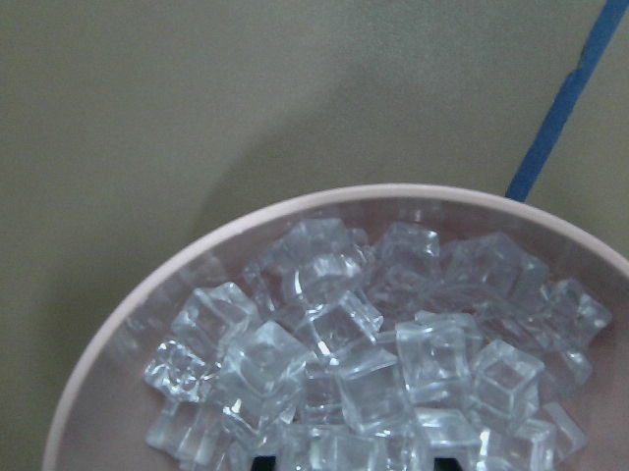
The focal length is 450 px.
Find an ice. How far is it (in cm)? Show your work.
Location: (453, 439)
Edges: (428, 439), (479, 439)
Size in the image = 479 - 428 = 51 px
Real size ≈ 1.9 cm
Distance from the camera = focal length × real size / size in the image = 450 × 1.9 / 51 = 16.8 cm
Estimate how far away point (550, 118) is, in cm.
21.2
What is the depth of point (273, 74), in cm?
20.9
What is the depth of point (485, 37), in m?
0.21
